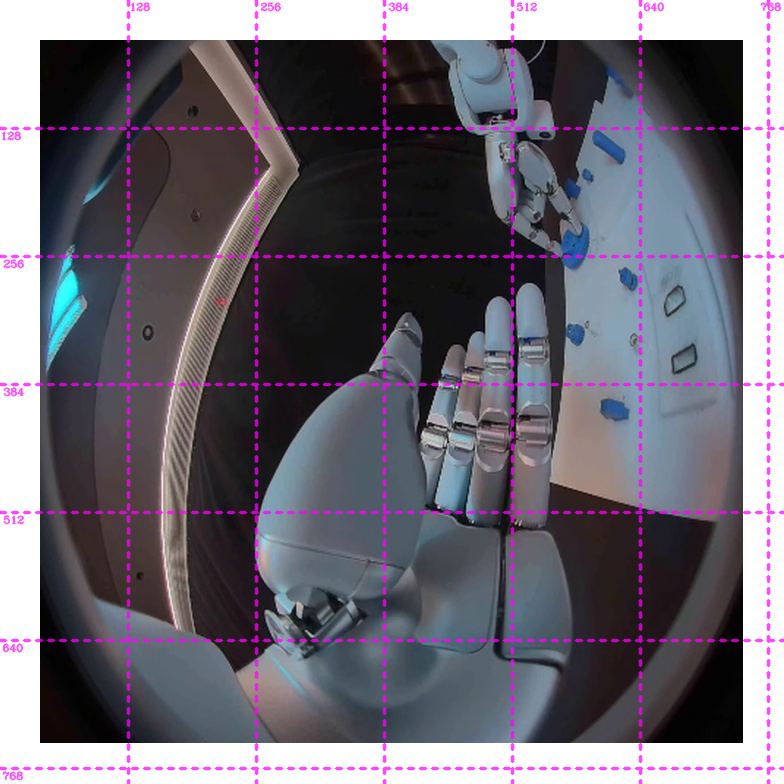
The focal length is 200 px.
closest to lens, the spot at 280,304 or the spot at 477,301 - the spot at 477,301
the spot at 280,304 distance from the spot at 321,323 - 10.6in
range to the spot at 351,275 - 26.2in
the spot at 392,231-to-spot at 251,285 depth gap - 7.8in
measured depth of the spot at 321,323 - 25.8in
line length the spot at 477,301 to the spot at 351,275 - 17.2in
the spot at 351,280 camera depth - 26.0in
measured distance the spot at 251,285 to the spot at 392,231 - 31.0in
